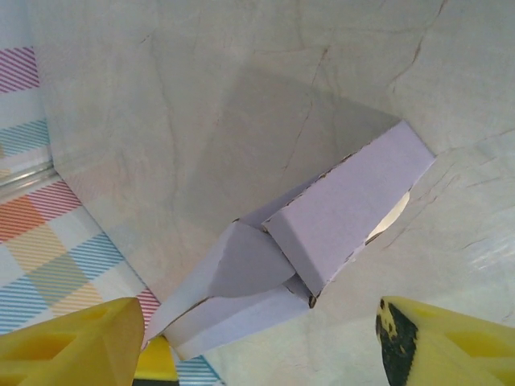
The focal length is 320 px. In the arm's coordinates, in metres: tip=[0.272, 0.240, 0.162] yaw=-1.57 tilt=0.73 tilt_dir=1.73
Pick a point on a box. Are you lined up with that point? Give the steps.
Box: at (269, 267)
Spot straight below the gripper: (297, 275)
Gap right in the picture ~ -0.005 m
Gap up in the picture ~ 0.006 m
Picture right, in the arm's axes = (cos(yaw), sin(yaw)) = (cos(-1.57), sin(-1.57)) = (0.001, -1.000)
Picture up, in the arm's axes = (-sin(yaw), cos(yaw)) = (1.000, 0.001)
Move = gap right * picture right + gap up * picture up = -0.005 * (0.001, -1.000) + 0.006 * (1.000, 0.001) = (0.006, 0.005) m
Goal = tip + move = (0.272, 0.240) + (0.006, 0.005) = (0.278, 0.245) m
Length of the move = sqrt(0.006**2 + 0.005**2) = 0.008 m
Lined up (within 0.02 m)? 0.008 < 0.02, so yes
